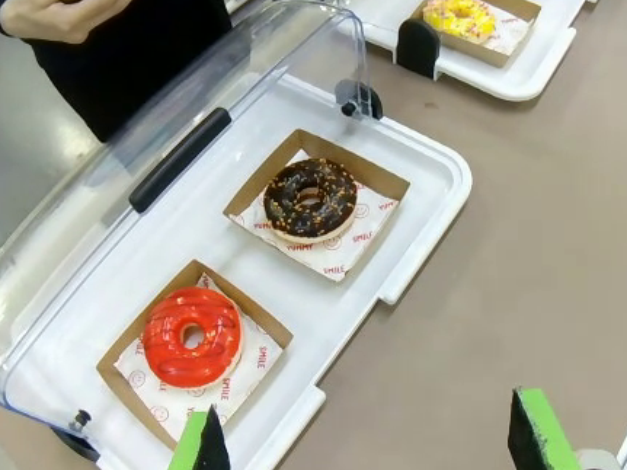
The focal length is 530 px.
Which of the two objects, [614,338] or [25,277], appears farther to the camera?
[614,338]

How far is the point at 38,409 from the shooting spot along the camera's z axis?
1.252 ft

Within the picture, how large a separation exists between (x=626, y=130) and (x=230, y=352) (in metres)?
0.524

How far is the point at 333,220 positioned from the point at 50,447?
37.0 centimetres

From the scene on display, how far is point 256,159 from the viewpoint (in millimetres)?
581

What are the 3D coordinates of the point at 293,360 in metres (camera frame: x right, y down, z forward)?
(-0.019, 0.112, 0.463)

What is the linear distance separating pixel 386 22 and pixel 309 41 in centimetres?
31.0

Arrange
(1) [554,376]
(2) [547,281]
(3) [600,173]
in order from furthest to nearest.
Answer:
(3) [600,173], (2) [547,281], (1) [554,376]

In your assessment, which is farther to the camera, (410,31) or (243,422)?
(410,31)

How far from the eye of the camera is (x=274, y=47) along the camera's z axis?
0.410m

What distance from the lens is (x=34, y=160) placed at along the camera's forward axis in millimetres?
1909

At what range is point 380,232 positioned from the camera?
0.513m

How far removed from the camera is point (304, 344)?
46.9 cm

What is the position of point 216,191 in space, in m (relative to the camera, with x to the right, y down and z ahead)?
(-0.107, -0.048, 0.568)

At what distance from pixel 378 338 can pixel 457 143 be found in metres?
0.244

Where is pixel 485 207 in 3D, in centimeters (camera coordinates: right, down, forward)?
(17.8, -3.0, 52.8)

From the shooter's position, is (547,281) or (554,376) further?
(547,281)

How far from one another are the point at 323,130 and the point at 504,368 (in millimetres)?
320

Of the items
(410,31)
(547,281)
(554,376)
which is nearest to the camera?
(554,376)

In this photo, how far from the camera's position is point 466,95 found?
1.987ft

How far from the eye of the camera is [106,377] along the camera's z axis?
455 mm

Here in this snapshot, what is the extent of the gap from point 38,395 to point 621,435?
55.2cm

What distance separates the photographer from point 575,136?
561 millimetres
